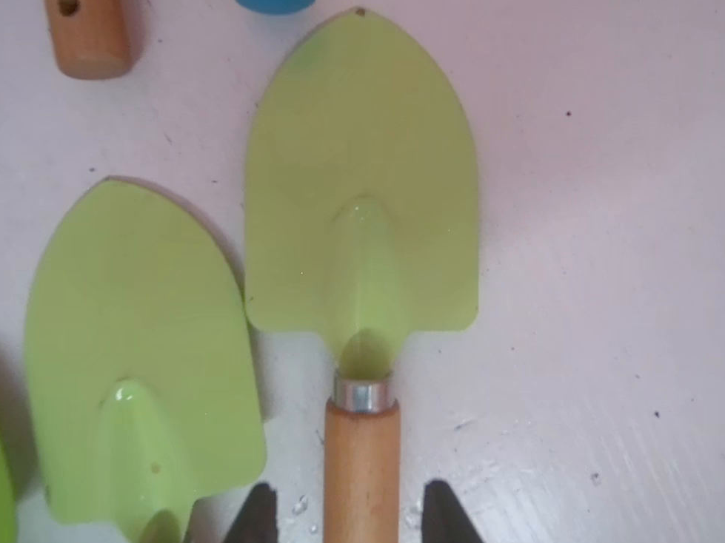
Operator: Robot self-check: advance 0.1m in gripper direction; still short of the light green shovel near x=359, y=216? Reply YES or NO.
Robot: NO
